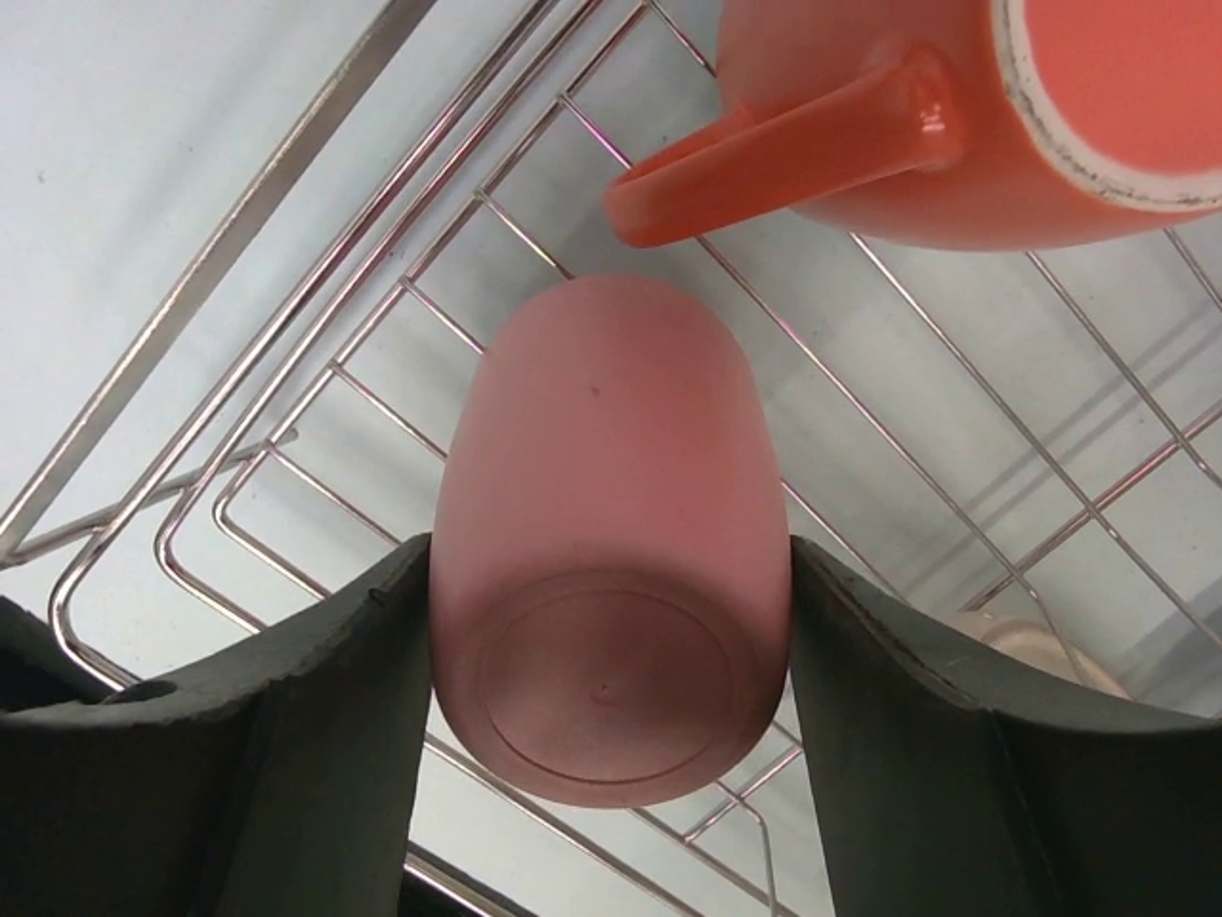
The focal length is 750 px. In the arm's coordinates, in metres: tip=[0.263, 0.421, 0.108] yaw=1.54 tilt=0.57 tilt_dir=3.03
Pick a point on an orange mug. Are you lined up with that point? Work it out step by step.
Orange mug: pixel (923, 123)
Spot straight below the gripper: (613, 548)
Offset right in the picture ~ 0.040 m
Offset up in the picture ~ 0.074 m
Picture right, in the arm's axes = (cos(yaw), sin(yaw)) = (cos(1.54), sin(1.54)) = (0.031, 1.000)
Picture up, in the arm's axes = (-sin(yaw), cos(yaw)) = (-1.000, 0.031)
Move = offset right * picture right + offset up * picture up = 0.040 * (0.031, 1.000) + 0.074 * (-1.000, 0.031) = (-0.073, 0.042) m
Goal = tip + move = (0.263, 0.421) + (-0.073, 0.042) = (0.190, 0.463) m
Length of the move = sqrt((-0.073)**2 + 0.042**2) = 0.084 m
Lined up (within 0.02 m)? 0.084 >= 0.02, so no
